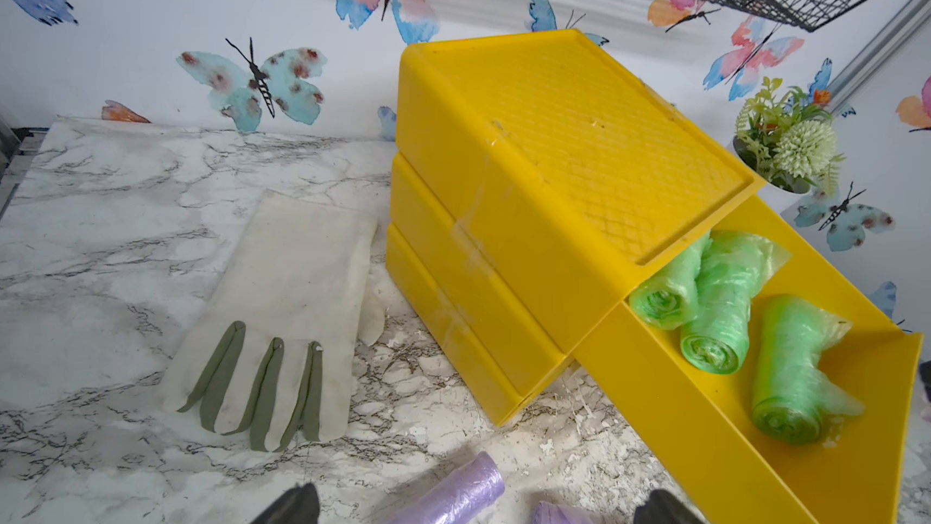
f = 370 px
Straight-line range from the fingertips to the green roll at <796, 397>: 8.6 inches.
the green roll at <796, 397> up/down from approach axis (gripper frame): Down 2.2 inches.
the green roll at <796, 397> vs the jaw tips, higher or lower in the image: Higher.
